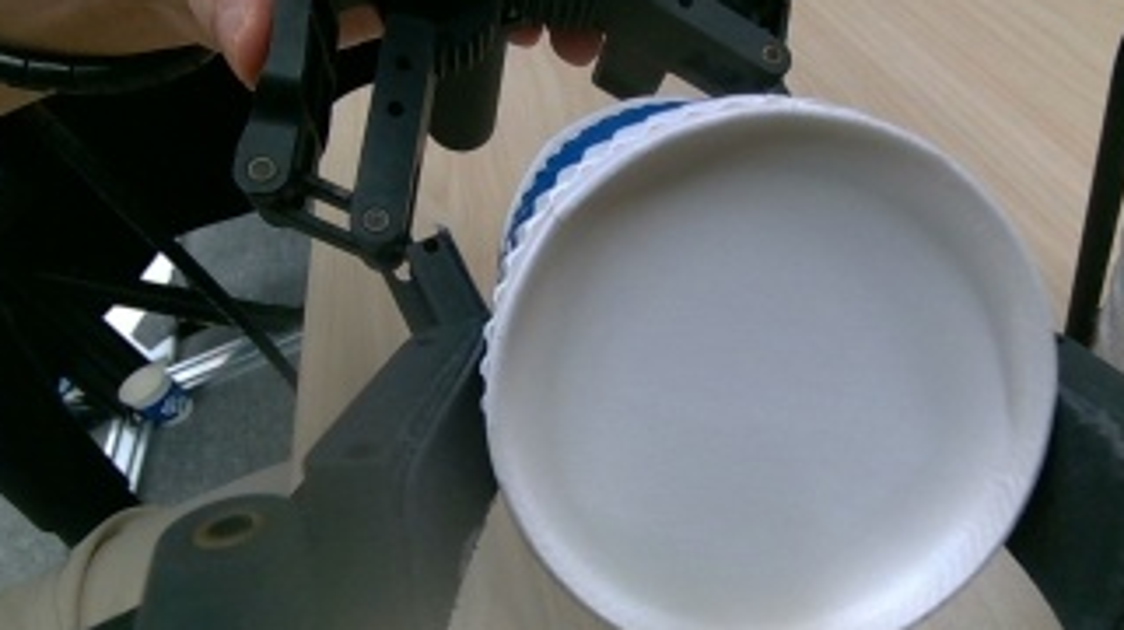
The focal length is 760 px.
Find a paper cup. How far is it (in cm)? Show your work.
Location: (772, 383)
Edge pixels: (488, 381), (1055, 381)
Size in the image = 1055 - 488 = 567 px
Actual size ~ 5.8 cm
Depth = focal length * actual size / size in the image = 760 * 5.8 / 567 = 7.8 cm
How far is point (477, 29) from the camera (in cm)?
16.4
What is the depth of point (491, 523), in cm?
24.2
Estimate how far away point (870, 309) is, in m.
0.079
